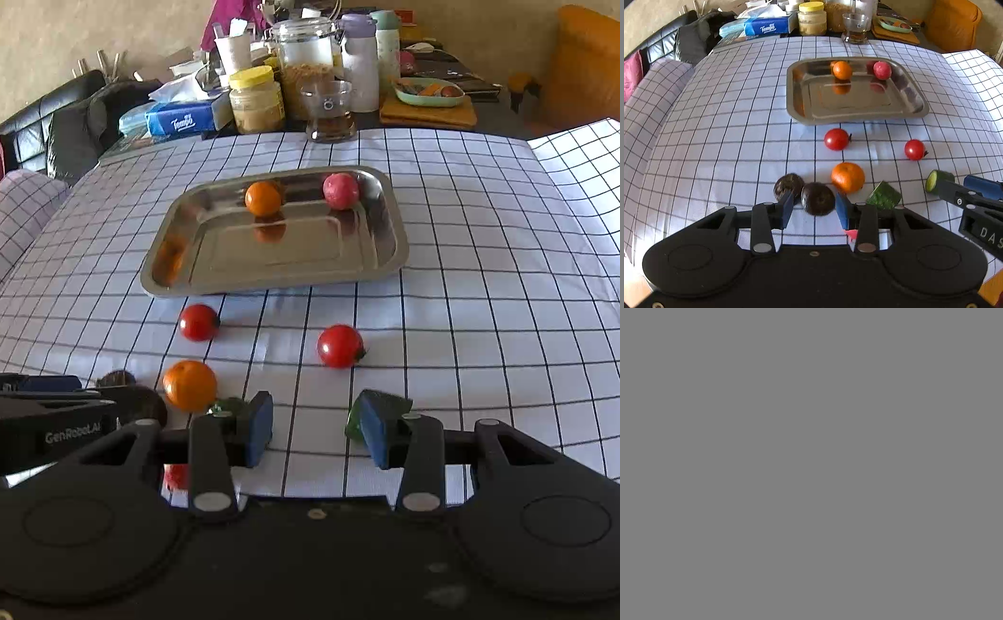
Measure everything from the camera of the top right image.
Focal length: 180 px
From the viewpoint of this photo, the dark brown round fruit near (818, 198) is 20.4 cm away.
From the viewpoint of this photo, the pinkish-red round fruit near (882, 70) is 32.3 cm away.
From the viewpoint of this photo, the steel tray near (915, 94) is 29.3 cm away.
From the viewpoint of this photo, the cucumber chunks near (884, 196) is 19.7 cm away.
